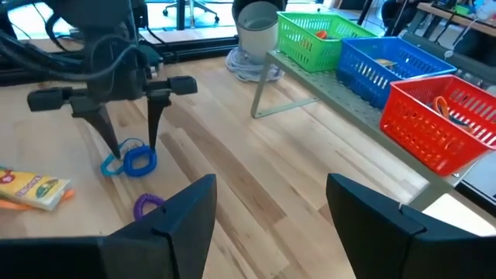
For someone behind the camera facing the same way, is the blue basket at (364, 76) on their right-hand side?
yes
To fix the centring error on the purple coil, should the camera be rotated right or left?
left
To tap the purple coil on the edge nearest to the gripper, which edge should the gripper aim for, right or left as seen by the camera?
right
